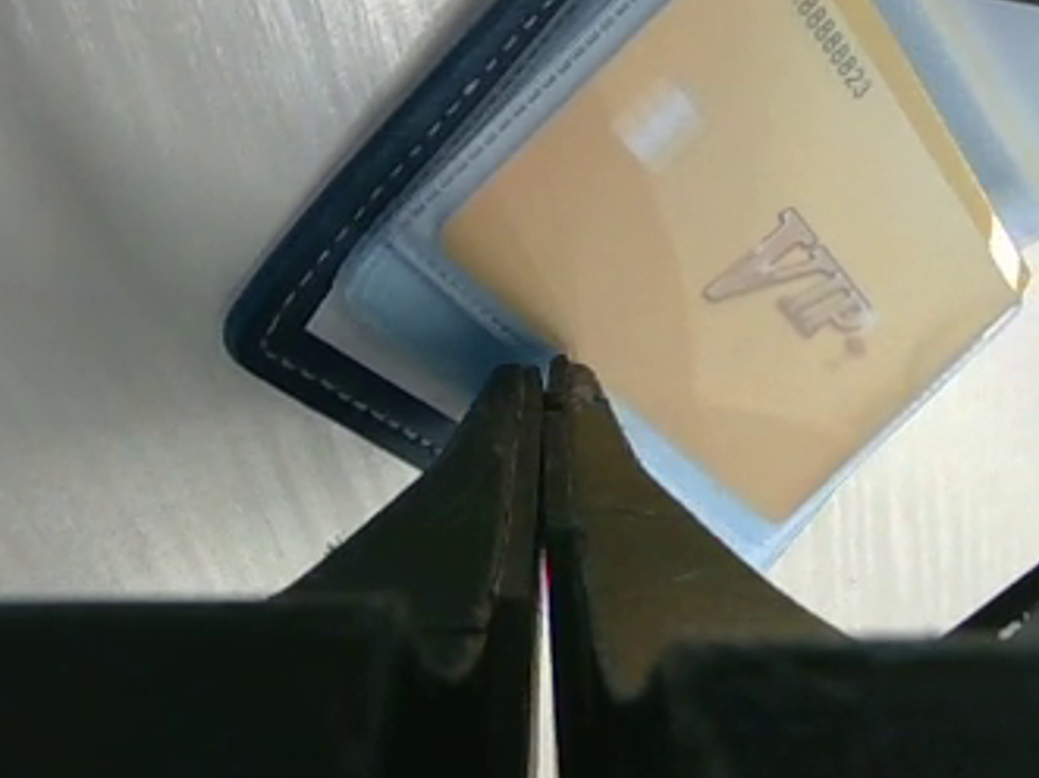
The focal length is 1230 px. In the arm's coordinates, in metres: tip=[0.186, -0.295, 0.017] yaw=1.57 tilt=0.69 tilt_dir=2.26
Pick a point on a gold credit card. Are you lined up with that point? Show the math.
Gold credit card: pixel (748, 221)
Going straight down, the gripper lands at: (515, 368)
Gap right in the image ≈ 0.027 m
Gap up in the image ≈ 0.018 m
Image right, in the arm's axes = (cos(yaw), sin(yaw)) = (cos(1.57), sin(1.57)) = (0.001, 1.000)
Image up, in the arm's axes = (-sin(yaw), cos(yaw)) = (-1.000, 0.001)
Move = gap right × image right + gap up × image up = 0.027 × (0.001, 1.000) + 0.018 × (-1.000, 0.001) = (-0.018, 0.027) m
New position = tip + move = (0.186, -0.295) + (-0.018, 0.027) = (0.168, -0.268) m
Distance to move = √((-0.018)² + 0.027²) = 0.032 m
Lined up (within 0.02 m)? 0.032 ≥ 0.02, so no
